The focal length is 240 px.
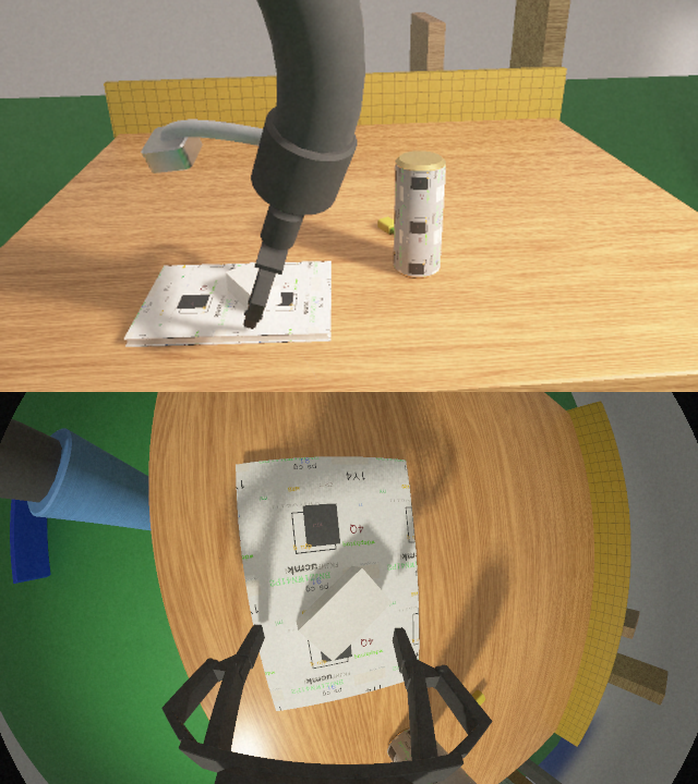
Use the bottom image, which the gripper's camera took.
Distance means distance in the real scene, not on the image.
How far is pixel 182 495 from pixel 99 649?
135.5 centimetres

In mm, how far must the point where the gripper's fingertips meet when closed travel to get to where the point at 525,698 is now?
401

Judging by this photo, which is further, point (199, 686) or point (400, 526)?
point (400, 526)

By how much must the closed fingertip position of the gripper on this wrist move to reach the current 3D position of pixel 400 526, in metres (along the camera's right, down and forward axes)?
(0.054, -0.077, 0.025)

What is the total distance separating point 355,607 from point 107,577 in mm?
1256

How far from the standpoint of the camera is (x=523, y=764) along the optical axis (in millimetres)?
1133

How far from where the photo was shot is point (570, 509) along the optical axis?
0.908 ft

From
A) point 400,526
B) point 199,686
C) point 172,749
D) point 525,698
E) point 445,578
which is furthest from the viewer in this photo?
point 172,749

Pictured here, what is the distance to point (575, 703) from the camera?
1.300 ft

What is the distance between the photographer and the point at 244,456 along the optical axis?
0.143 metres

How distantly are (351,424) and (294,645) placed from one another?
0.182m

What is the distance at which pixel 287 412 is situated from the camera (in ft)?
0.475

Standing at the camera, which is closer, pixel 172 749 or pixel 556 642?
pixel 556 642

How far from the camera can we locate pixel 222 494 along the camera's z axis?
143 millimetres

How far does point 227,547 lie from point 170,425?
0.122m

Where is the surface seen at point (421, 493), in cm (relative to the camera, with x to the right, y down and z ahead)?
(6.3, -8.3, 18.6)

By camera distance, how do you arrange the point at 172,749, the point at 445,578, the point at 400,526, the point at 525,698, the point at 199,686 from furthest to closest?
the point at 172,749 → the point at 525,698 → the point at 445,578 → the point at 400,526 → the point at 199,686

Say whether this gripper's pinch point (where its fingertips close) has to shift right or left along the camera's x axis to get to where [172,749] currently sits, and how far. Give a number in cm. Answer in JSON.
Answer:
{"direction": "left", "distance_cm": 102.7}

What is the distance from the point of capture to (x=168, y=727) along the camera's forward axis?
2.794 ft

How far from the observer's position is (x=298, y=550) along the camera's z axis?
156 mm

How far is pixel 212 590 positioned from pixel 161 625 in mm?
997

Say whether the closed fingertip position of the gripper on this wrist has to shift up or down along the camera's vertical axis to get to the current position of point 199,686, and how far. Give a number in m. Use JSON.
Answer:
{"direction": "down", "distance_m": 0.022}

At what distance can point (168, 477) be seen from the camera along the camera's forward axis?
0.418ft

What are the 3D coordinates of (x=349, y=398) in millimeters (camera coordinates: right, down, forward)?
(0, -163, 155)

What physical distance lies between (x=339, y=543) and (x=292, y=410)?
0.117 m

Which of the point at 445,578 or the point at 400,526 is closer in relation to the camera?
the point at 400,526

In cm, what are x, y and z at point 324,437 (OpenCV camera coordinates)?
(-1.9, -11.8, 15.7)
